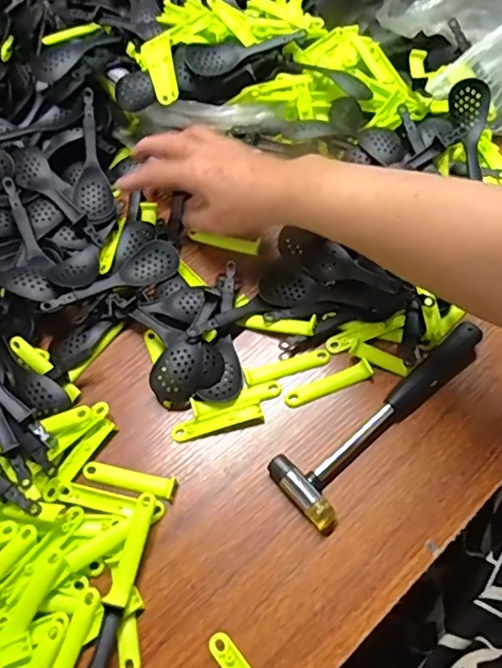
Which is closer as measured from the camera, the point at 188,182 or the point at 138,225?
the point at 188,182

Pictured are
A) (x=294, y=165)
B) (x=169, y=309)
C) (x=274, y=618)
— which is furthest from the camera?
(x=169, y=309)

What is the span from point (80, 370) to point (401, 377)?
27.5 centimetres

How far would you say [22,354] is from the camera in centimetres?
45.5

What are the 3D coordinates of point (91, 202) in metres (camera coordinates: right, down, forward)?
(-0.158, -0.130, 0.523)

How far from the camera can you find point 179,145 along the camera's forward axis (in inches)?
18.92

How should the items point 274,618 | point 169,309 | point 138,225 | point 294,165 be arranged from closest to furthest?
point 274,618
point 294,165
point 169,309
point 138,225

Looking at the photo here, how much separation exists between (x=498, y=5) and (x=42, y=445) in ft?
2.080

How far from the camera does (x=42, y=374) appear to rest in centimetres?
44.4

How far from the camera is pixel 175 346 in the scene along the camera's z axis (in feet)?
1.460

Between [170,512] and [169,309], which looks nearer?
[170,512]

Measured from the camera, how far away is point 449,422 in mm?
431

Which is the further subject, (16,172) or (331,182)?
(16,172)

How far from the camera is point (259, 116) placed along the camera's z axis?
0.548 m

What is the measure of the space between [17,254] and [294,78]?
0.327 m

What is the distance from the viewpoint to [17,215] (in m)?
0.478

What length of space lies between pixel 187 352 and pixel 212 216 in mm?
120

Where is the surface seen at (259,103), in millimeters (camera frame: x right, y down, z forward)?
(9, -238, 547)

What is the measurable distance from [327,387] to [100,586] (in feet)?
0.755

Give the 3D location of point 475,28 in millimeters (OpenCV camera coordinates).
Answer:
(245, -333, 576)

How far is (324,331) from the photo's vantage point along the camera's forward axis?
47.2 cm

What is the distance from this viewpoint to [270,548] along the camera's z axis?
0.393 m

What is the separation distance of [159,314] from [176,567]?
0.207 m
